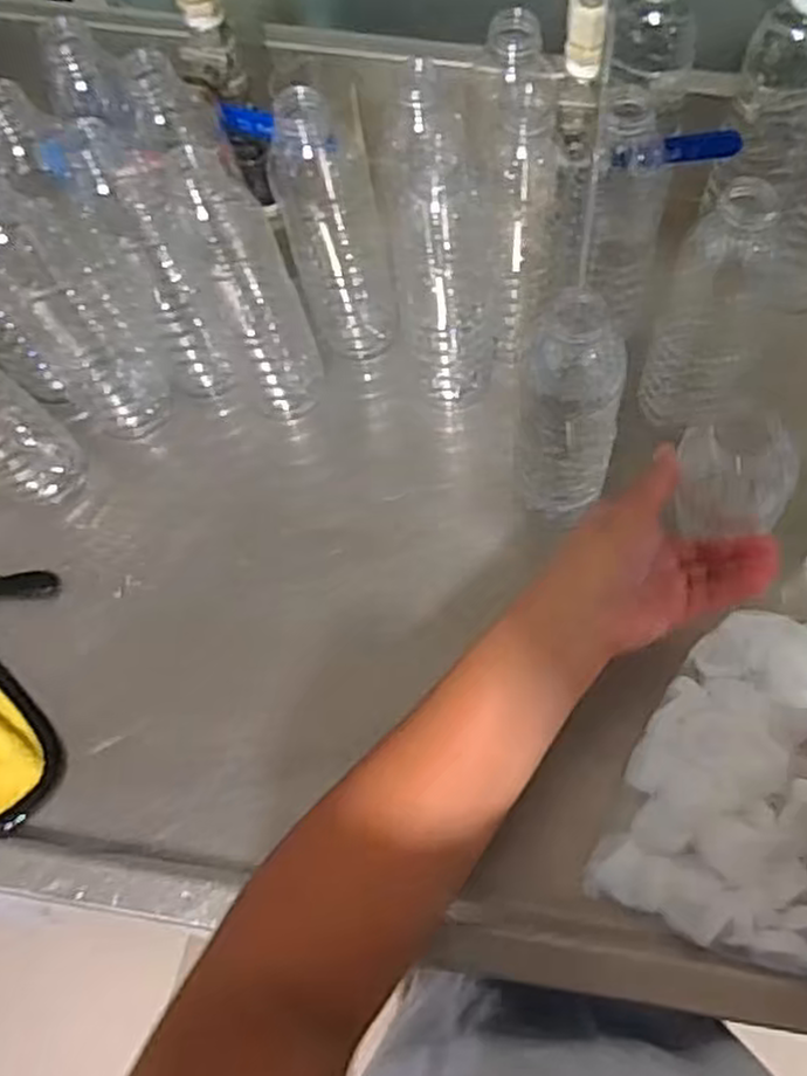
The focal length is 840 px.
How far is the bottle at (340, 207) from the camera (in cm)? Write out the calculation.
Opposite edges: (297, 85), (362, 360)
Actual size ≈ 19.1 cm
Apparent size = sqrt((362 - 297)^2 + (360 - 85)^2) = 283 px
Depth = focal length * actual size / apparent size = 840 * 19.1 / 283 = 56.7 cm
